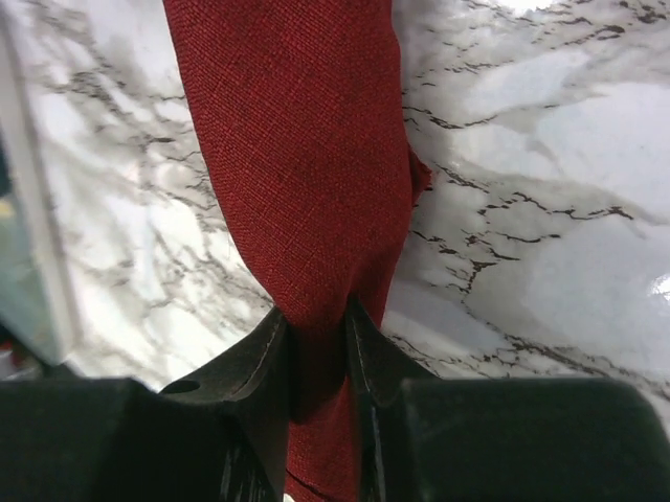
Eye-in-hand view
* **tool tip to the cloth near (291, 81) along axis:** 0.8 centimeters.
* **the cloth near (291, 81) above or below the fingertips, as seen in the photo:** Above.
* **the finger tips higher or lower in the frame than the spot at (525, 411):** Higher.
